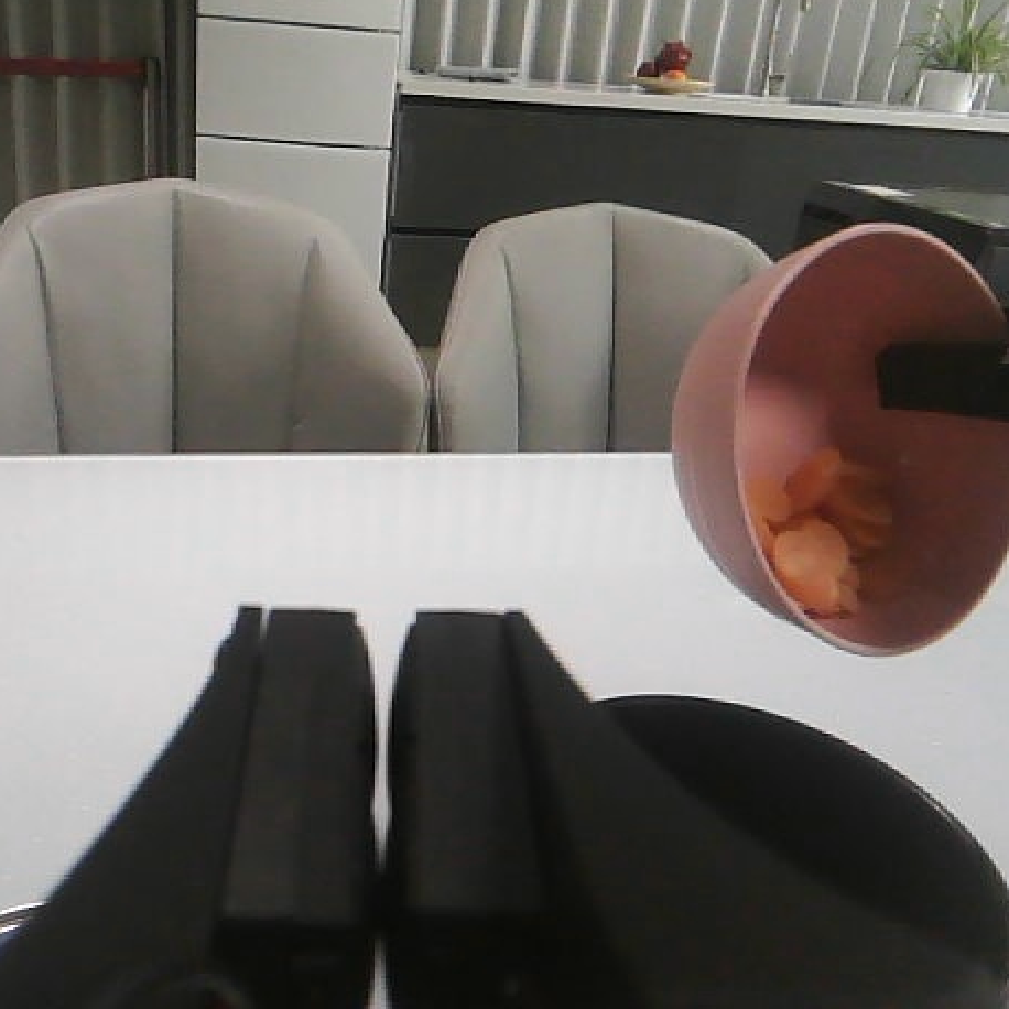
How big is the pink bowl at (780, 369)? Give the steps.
True size ≈ 13.0 cm
Opposite edges: (809, 244), (892, 652)
Apparent size = √((892 - 809)² + (652 - 244)²) = 416 px
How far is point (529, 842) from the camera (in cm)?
8.5
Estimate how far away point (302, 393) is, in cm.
114.1
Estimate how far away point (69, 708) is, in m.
0.560
